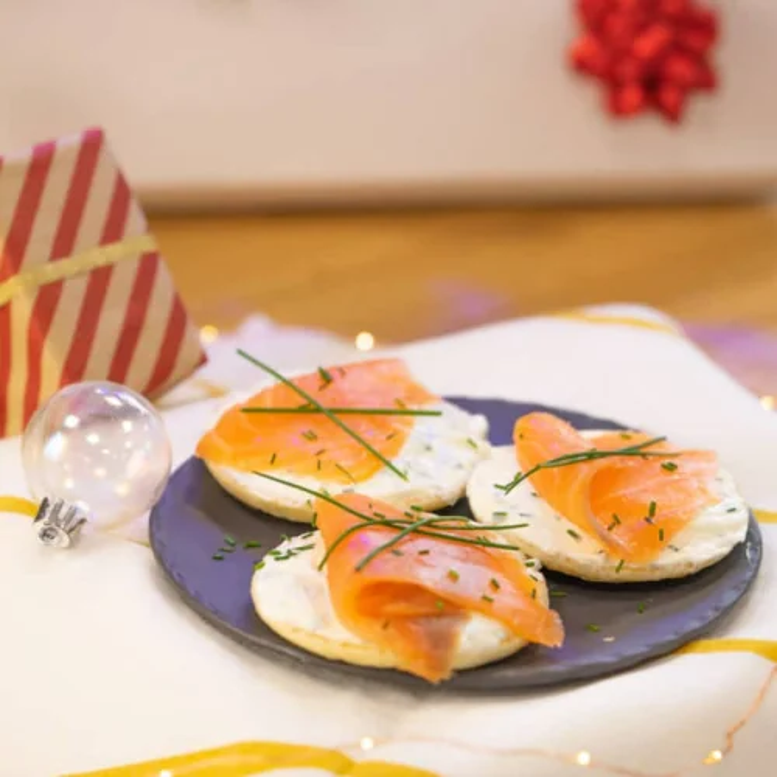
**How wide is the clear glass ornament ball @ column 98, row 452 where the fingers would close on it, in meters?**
Approximately 0.052 meters.

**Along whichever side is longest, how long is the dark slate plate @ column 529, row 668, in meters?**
About 0.182 meters.

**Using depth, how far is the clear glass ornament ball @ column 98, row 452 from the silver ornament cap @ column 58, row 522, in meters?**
Somewhere around 0.028 meters.

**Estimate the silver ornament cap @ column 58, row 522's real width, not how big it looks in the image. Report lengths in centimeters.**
Somewhere near 1.6 centimeters.

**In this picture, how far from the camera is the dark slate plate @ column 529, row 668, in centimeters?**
60.9 centimeters from the camera.

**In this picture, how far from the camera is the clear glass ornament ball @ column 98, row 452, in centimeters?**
69.8 centimeters or so.

